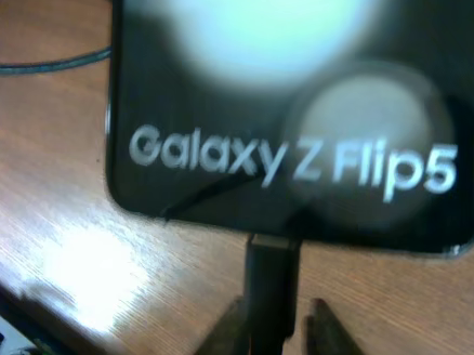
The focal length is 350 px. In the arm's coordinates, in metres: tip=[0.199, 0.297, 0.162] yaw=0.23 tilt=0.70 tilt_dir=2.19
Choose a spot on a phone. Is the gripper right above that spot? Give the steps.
Phone: pixel (305, 115)
Where the gripper would land: (281, 314)
Offset right in the image ≈ 0.018 m
Offset up in the image ≈ 0.038 m
Image right, in the arm's axes = (cos(yaw), sin(yaw)) = (cos(0.23), sin(0.23)) = (0.974, 0.228)
Image up, in the arm's axes = (-sin(yaw), cos(yaw)) = (-0.228, 0.974)
Move = offset right × image right + offset up × image up = 0.018 × (0.974, 0.228) + 0.038 × (-0.228, 0.974) = (0.009, 0.041) m
New position = tip + move = (0.199, 0.297) + (0.009, 0.041) = (0.208, 0.338) m
Distance to move = √(0.009² + 0.041²) = 0.042 m
Lined up (within 0.02 m)? 0.042 ≥ 0.02, so no
